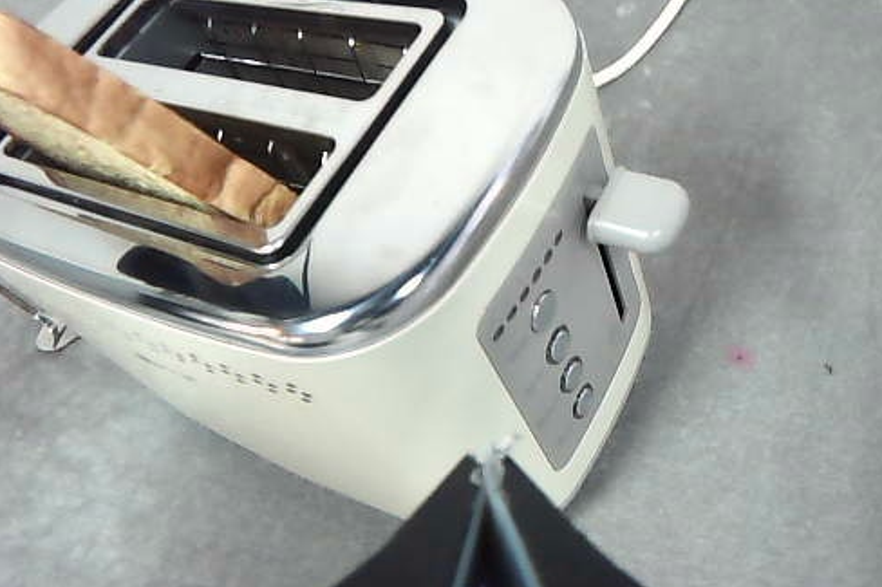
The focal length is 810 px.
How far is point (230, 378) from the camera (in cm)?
25.6
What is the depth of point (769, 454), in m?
0.341
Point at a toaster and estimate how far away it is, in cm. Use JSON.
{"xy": [443, 307], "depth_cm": 21.7}
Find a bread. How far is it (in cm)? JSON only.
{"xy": [62, 103], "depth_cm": 20.2}
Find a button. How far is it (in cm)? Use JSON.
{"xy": [561, 342], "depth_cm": 27.4}
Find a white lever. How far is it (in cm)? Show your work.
Position in the image: (640, 212)
Edges: (598, 202), (682, 223)
Apparent size = sqrt((682 - 598)^2 + (223 - 202)^2) = 87 px
True size: about 2.8 cm
Depth = focal length * true size / apparent size = 810 * 2.8 / 87 = 26.1 cm
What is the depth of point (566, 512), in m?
0.352
